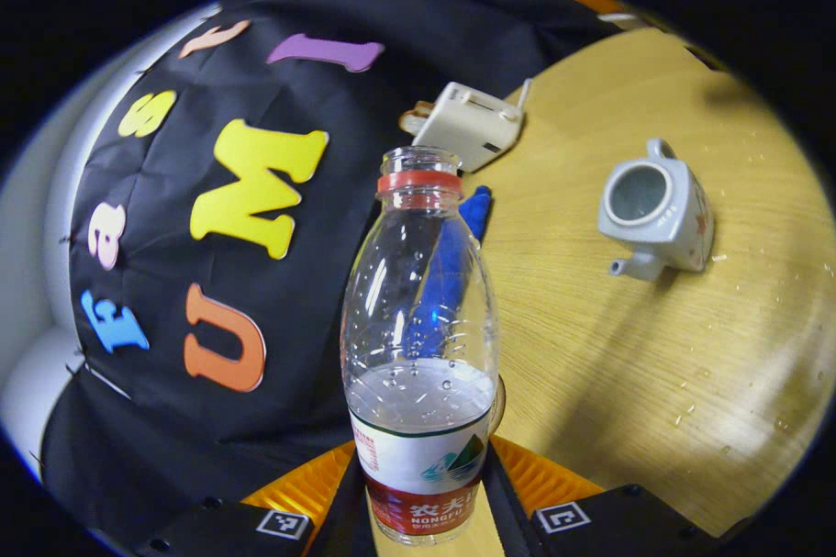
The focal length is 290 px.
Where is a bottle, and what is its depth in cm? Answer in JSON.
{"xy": [419, 321], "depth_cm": 8.9}
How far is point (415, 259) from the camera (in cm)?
9.0
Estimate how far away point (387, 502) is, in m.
0.11
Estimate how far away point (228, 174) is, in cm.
49.7
